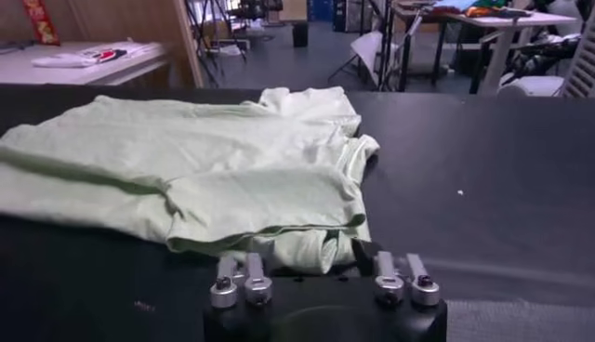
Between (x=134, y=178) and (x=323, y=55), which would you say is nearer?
(x=134, y=178)

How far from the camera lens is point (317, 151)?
373mm

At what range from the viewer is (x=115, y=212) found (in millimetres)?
298

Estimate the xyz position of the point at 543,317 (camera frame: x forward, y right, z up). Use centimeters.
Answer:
(20.5, 16.6, -9.6)

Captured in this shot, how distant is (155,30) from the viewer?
140.0cm

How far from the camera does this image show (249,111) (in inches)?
19.97

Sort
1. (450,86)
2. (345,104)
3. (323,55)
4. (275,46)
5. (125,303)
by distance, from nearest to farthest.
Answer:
1. (125,303)
2. (345,104)
3. (450,86)
4. (323,55)
5. (275,46)

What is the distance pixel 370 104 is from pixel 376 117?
0.056m

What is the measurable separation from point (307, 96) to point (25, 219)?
44.5 centimetres

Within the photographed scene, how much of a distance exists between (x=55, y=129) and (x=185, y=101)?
0.212 m

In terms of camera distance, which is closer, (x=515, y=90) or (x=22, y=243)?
(x=22, y=243)

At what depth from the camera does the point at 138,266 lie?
259mm

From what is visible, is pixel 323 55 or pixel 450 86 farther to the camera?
pixel 323 55

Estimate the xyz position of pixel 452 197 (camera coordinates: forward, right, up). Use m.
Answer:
(0.316, 0.159, -0.022)

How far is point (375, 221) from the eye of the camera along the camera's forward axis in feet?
0.958

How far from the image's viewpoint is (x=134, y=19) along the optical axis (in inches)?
54.25

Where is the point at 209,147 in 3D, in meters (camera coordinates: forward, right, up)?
(0.419, -0.123, 0.039)

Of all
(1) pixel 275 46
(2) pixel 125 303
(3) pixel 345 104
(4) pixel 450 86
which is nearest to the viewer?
(2) pixel 125 303

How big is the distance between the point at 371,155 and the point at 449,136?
0.422 feet

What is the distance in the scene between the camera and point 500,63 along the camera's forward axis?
1405mm

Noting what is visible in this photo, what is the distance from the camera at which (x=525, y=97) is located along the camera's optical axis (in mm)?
535

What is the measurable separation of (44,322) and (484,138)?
50.9 centimetres

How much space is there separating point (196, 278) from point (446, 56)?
4087 millimetres
